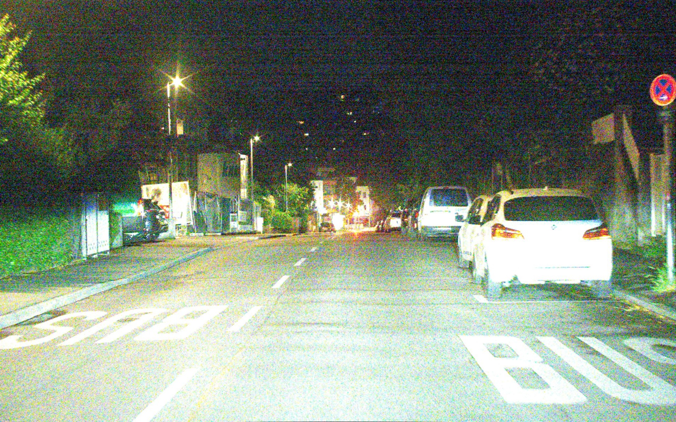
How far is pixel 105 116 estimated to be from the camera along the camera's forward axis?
28.1m

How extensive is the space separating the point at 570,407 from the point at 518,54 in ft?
93.2

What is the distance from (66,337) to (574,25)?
23823mm

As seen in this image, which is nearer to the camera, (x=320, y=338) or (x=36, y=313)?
(x=320, y=338)

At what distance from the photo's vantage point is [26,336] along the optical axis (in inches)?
540

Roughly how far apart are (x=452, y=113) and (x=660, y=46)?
28.3 m

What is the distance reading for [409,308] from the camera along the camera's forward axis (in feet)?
50.4

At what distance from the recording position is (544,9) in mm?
41913

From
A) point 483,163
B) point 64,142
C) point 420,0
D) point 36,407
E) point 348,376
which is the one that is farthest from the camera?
point 483,163

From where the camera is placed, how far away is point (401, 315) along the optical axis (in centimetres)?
1458

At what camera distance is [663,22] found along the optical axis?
30.9 m

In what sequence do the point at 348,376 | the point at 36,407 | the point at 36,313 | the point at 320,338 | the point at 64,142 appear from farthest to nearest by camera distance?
the point at 64,142 > the point at 36,313 > the point at 320,338 > the point at 348,376 > the point at 36,407

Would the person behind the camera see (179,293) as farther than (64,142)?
No

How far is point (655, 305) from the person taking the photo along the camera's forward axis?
15330 millimetres

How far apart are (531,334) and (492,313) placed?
7.36ft

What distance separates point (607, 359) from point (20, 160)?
12141 millimetres

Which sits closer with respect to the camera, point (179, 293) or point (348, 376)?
point (348, 376)

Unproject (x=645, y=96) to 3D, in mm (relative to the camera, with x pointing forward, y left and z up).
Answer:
(33687, -8659, 3066)

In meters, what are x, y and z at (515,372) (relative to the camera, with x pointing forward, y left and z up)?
(9.90, -1.48, -1.35)

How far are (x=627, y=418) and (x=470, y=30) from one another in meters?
37.0

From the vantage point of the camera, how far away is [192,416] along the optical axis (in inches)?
314

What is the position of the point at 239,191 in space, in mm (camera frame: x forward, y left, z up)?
(69205, 5492, 859)

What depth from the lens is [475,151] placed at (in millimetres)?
57239
